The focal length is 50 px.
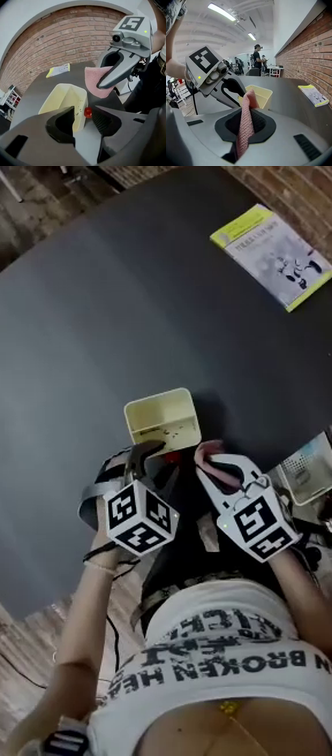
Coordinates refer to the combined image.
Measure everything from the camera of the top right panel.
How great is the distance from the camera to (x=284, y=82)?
1.580 feet

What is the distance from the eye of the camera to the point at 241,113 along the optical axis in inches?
3.20

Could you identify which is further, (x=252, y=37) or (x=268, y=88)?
(x=252, y=37)

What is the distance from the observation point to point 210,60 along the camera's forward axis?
0.09 meters

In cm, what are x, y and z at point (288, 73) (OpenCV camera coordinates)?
(107.5, -25.3, 110.8)

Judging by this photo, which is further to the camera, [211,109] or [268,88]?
[268,88]

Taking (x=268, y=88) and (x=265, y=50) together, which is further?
(x=265, y=50)

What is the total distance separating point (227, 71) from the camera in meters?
0.15

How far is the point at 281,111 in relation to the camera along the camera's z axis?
201 mm

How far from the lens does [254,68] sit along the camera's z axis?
1.34 metres

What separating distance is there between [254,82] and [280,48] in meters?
1.80

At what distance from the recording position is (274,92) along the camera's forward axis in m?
0.35

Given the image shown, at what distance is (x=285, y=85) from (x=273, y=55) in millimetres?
4858

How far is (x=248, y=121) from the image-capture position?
71 mm

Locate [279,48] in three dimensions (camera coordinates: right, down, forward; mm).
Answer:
(1170, -1307, 1441)

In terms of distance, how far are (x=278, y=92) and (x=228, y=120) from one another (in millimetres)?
389

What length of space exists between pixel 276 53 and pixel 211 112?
3474 mm
